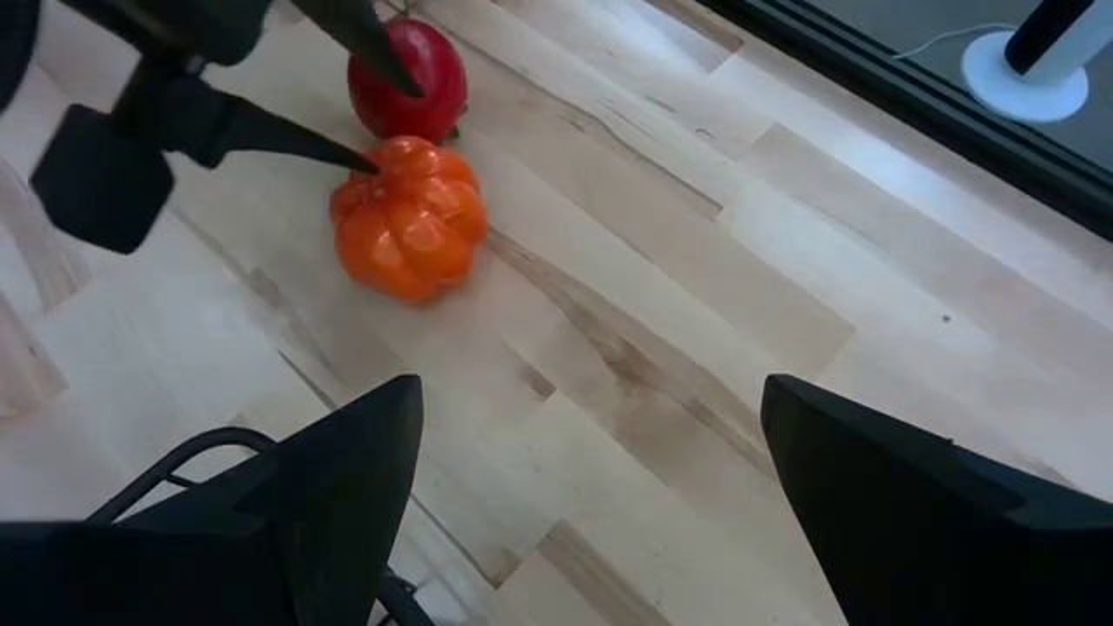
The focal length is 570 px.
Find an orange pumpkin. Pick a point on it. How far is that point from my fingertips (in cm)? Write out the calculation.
Where the fingertips would meet: pixel (608, 404), depth: about 10.9 cm
Orange pumpkin: pixel (407, 211), depth: about 26.6 cm
Ahead = object depth - fingertip depth = 26.6 - 10.9 = 15.7 cm
Right of the fingertips: about -7.9 cm
Down from the fingertips: about -6.4 cm
Total distance = sqrt(ahead^2 + right^2 + down^2) = sqrt(15.7^2 + (-7.9)^2 + (-6.4)^2) = 18.7 cm
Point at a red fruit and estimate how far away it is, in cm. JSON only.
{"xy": [395, 113], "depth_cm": 31.7}
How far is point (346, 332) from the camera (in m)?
0.306
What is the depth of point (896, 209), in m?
0.326
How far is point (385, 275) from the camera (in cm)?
27.2
